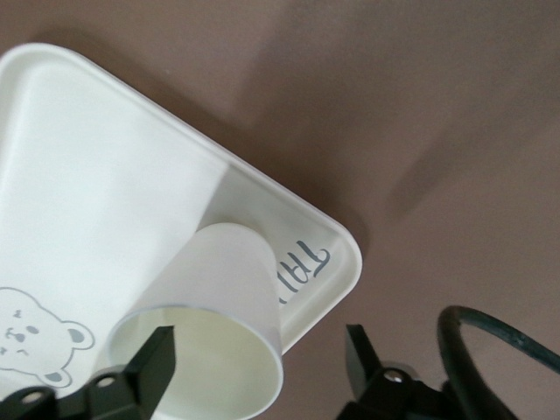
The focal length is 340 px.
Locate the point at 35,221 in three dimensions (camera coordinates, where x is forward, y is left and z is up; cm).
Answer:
(21.6, 15.9, -0.7)

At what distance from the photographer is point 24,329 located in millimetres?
265

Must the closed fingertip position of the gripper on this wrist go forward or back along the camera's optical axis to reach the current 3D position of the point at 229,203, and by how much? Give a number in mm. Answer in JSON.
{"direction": "forward", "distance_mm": 34}

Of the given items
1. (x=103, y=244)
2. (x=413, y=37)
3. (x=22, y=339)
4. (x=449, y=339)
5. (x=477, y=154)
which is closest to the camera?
(x=449, y=339)

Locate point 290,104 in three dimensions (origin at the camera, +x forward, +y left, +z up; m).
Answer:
(0.173, -0.005, 0.055)

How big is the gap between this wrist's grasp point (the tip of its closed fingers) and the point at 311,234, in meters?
0.066

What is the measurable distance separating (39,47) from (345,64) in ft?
0.475

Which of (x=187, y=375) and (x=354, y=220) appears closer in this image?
(x=187, y=375)

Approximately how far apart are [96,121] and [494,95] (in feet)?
0.671

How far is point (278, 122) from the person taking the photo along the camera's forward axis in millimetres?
178

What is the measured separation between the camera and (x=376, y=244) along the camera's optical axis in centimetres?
20.8

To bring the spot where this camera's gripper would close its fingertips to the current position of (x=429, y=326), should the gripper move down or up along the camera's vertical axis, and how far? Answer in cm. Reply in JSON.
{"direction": "down", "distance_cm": 2.1}

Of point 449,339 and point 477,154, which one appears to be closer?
point 449,339

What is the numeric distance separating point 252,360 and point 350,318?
0.097m

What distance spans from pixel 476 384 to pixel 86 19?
0.216m

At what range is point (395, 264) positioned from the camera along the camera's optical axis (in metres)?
0.214

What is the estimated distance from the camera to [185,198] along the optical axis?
19.8 cm

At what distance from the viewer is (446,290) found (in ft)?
0.723

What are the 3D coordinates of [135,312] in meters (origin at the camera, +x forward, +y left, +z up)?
(0.125, 0.054, -0.038)

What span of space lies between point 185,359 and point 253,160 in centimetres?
10.9

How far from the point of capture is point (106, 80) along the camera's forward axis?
0.168 metres

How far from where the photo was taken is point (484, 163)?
0.180 meters

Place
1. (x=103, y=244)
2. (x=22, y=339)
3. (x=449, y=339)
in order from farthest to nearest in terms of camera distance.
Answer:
(x=22, y=339) → (x=103, y=244) → (x=449, y=339)

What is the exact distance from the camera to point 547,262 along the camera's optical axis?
0.673ft

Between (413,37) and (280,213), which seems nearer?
(413,37)

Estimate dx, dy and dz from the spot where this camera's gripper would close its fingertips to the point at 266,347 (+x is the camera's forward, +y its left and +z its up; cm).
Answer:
(-0.8, -0.4, -0.3)

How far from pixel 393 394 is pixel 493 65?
152mm
